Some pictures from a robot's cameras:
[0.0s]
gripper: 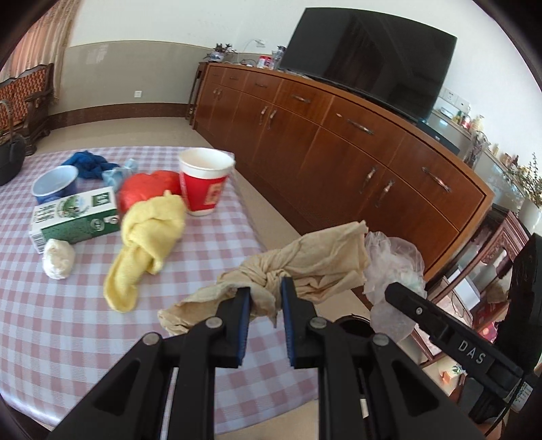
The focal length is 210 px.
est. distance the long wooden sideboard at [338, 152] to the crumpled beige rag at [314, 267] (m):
0.855
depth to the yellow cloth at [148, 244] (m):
0.177
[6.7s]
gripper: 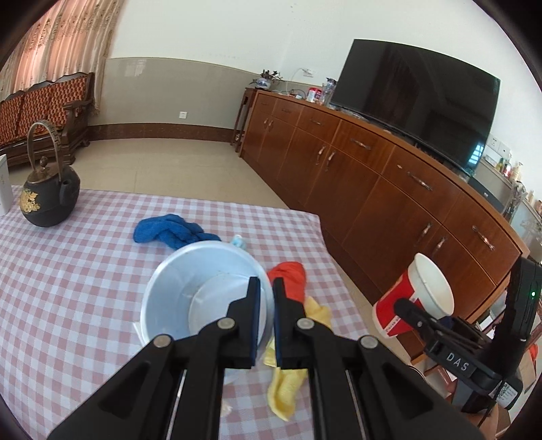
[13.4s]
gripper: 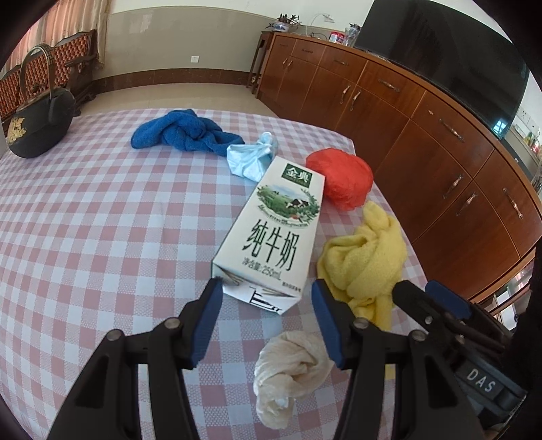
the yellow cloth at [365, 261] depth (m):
0.122
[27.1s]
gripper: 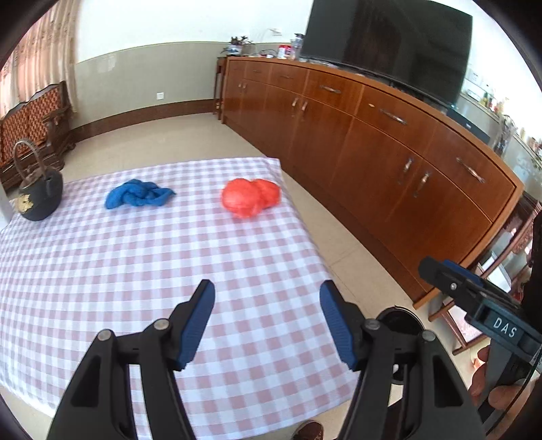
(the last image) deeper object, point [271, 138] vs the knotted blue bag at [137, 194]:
point [271, 138]
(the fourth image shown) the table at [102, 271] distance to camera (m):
0.231
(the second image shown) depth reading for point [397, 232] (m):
0.804
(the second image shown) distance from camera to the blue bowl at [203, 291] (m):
0.138
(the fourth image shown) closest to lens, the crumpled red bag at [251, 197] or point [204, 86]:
crumpled red bag at [251, 197]
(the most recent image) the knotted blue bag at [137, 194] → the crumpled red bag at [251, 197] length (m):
0.205
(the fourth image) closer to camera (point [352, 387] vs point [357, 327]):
point [357, 327]
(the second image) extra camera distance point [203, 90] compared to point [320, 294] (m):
1.587
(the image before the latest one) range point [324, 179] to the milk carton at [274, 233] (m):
0.091
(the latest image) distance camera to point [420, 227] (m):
0.681
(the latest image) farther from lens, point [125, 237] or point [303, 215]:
point [303, 215]
